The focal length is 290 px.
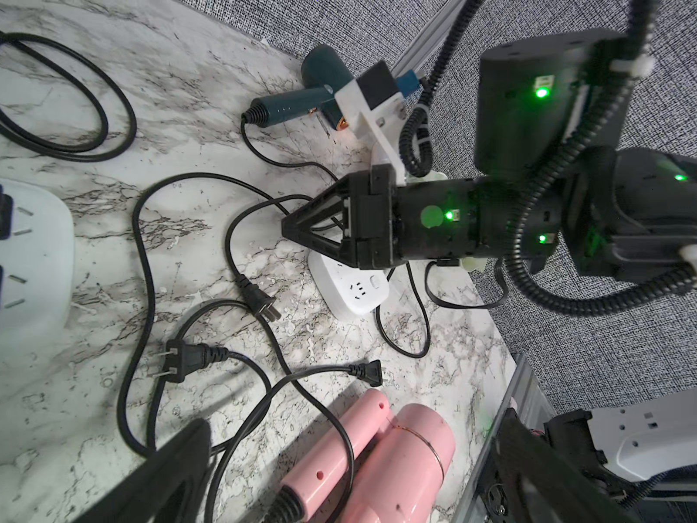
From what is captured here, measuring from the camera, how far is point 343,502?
0.23 metres

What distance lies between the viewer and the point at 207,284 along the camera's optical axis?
0.26 meters

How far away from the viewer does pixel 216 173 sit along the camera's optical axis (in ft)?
1.01

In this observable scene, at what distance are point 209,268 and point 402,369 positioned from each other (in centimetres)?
26.3

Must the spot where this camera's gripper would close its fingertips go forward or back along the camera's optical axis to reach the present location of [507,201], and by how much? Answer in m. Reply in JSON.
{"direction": "forward", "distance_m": 0.087}

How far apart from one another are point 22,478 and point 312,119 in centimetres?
49.0

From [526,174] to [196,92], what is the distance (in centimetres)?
35.8

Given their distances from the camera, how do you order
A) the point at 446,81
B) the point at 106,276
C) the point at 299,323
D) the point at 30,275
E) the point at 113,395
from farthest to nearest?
the point at 446,81 > the point at 299,323 > the point at 106,276 > the point at 113,395 > the point at 30,275

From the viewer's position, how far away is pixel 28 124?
0.712ft

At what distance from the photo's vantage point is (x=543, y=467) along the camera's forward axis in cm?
6.8

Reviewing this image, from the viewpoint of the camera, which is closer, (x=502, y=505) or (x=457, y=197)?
(x=457, y=197)

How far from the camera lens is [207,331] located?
241mm

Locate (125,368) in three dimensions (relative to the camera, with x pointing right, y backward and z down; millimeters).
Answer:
(-150, -195, 68)

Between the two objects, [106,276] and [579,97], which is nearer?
[579,97]

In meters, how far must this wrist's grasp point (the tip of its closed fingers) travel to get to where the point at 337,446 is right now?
0.17

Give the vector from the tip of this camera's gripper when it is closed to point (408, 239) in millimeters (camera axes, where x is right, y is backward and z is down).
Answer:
(42, -111, -66)

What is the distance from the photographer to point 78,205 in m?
0.22

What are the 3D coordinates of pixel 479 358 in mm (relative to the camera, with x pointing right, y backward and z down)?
(244, -539, 169)

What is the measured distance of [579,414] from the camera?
0.37 metres

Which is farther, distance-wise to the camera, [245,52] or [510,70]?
[245,52]

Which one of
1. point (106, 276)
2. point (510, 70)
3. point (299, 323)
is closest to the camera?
point (510, 70)

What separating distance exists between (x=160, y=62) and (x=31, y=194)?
0.23 meters

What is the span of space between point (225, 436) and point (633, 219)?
0.29 m

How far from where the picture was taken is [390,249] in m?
0.20

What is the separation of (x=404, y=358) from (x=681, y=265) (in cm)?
29.0

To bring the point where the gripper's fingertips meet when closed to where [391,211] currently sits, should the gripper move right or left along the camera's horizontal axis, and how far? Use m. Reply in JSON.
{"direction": "right", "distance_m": 0.029}

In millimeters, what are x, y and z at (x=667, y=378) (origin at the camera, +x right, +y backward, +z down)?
(609, -551, 210)
